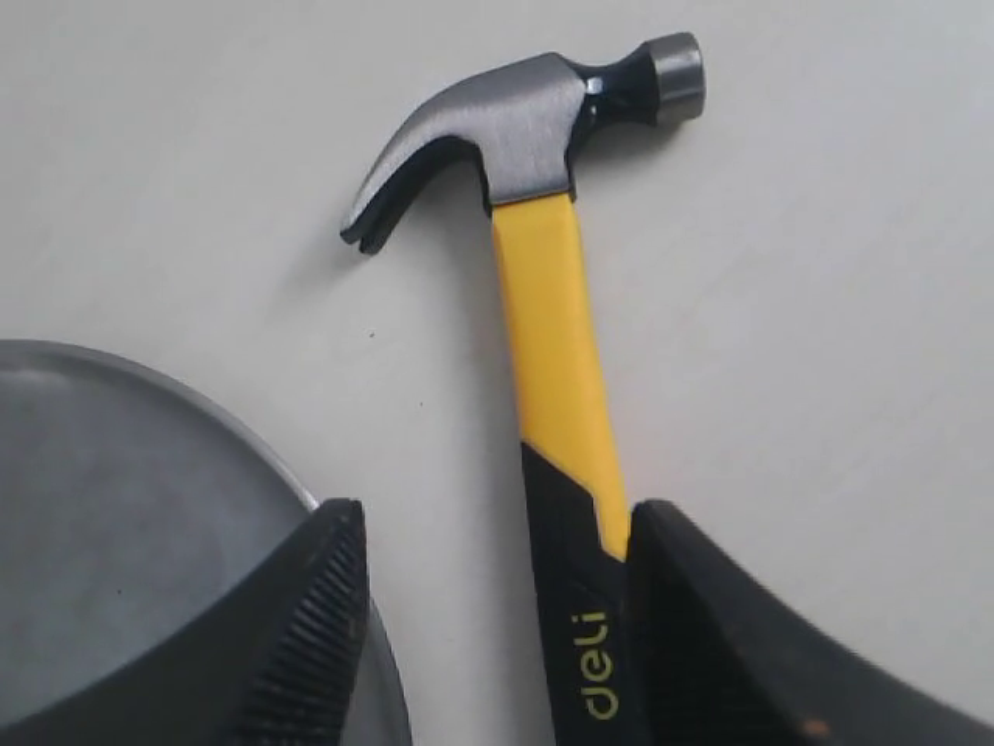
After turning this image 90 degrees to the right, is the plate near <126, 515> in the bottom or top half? Top.
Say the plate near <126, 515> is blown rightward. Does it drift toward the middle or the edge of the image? The middle.
